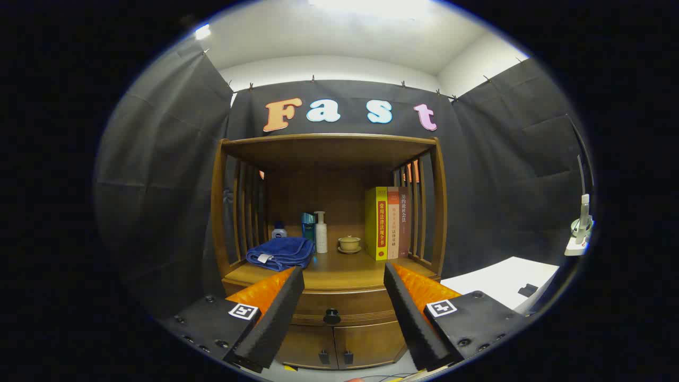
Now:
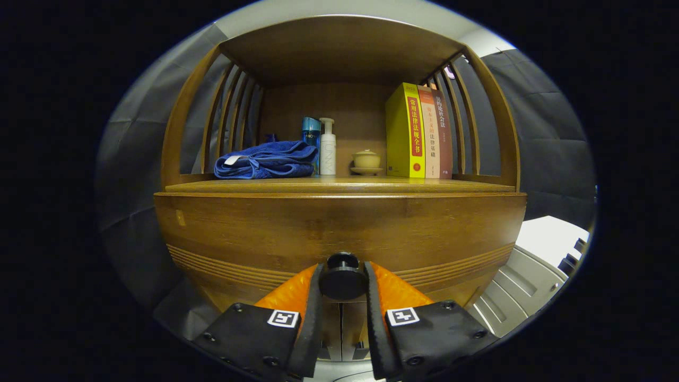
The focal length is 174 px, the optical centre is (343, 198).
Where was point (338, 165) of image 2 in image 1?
[329, 245]
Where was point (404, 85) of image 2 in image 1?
[376, 189]
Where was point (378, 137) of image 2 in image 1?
[358, 221]
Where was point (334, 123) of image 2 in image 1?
[325, 213]
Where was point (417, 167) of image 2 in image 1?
[381, 254]
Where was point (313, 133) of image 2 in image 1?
[310, 226]
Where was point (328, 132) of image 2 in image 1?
[320, 222]
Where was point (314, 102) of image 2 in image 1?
[309, 190]
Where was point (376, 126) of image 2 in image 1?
[357, 210]
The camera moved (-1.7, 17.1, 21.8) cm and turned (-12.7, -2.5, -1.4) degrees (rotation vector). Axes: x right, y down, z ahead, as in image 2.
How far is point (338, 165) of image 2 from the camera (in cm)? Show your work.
In image 1: (329, 245)
Lens distortion: too large to triangulate
Depth: about 51.1 cm
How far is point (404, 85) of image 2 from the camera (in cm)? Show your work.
In image 1: (376, 189)
Lens distortion: too large to triangulate
Depth: about 32.3 cm
